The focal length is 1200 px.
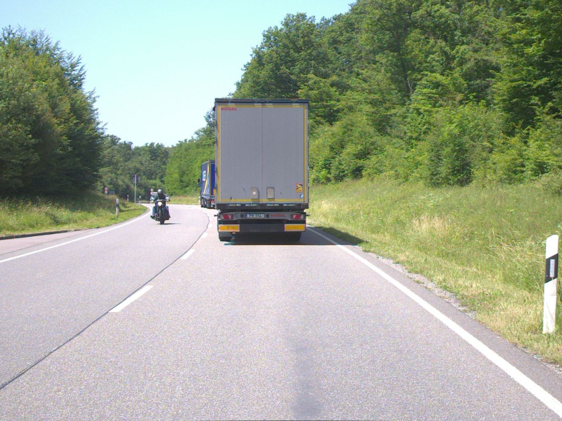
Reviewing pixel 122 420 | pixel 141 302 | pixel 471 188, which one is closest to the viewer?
pixel 122 420

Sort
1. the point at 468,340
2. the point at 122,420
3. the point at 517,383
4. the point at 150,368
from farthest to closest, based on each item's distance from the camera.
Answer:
the point at 468,340, the point at 150,368, the point at 517,383, the point at 122,420

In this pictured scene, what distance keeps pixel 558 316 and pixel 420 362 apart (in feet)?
7.77

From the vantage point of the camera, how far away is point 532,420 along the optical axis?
8.11m

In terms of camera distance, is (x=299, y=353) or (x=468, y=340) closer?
(x=299, y=353)

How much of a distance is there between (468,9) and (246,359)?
69.2 meters

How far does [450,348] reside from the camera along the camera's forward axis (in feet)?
38.1

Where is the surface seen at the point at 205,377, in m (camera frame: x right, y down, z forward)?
(-0.61, 1.34, 9.72)

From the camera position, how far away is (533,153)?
4521 cm

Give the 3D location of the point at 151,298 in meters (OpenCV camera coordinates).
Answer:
(-1.82, 1.22, 16.96)

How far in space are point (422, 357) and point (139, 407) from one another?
3348 mm

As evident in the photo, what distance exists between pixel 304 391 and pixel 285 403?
0.64 metres

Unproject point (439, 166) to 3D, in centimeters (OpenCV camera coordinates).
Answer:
(814, -227, 6172)

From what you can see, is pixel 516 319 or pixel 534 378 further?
pixel 516 319

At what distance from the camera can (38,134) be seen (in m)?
58.0

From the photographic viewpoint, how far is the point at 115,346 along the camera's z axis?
1168cm

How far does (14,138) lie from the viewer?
5956cm

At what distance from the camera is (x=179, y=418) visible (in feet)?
26.3

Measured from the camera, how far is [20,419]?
799cm

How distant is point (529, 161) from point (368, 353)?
34.8m

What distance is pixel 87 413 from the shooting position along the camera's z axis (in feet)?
26.8

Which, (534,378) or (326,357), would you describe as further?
(326,357)

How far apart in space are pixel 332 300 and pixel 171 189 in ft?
129
